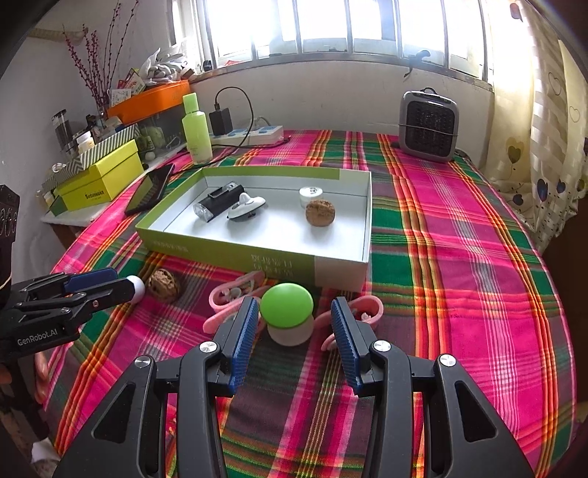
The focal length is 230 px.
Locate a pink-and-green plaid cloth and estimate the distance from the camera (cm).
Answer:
(459, 257), 18.0 cm

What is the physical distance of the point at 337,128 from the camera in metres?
0.58

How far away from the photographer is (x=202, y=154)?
41.5 cm

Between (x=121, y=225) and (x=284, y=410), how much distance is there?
13.96 inches

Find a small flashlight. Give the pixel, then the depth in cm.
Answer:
(217, 204), 25.9 cm

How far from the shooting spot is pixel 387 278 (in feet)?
0.58

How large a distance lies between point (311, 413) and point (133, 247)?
0.28m

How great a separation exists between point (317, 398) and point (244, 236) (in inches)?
6.64

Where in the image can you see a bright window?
(330, 25)

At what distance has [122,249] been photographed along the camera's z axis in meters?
0.24

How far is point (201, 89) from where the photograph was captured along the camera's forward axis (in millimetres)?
567

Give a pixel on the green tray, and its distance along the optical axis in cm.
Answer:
(235, 253), 17.8 cm

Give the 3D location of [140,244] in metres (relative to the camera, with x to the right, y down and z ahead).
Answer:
(-0.196, -0.003, 0.246)

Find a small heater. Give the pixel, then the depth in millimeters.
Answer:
(429,126), 314 millimeters

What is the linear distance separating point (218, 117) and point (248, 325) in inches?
20.88

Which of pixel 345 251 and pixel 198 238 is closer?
pixel 198 238

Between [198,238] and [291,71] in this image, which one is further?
[291,71]

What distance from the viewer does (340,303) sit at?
109 mm

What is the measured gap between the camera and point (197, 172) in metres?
0.30

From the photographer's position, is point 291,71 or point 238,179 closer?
point 238,179

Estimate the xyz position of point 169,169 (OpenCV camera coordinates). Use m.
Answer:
(-0.248, -0.157, 0.393)

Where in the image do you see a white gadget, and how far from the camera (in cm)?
(246, 206), 23.4 cm

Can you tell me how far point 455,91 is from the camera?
0.39 m
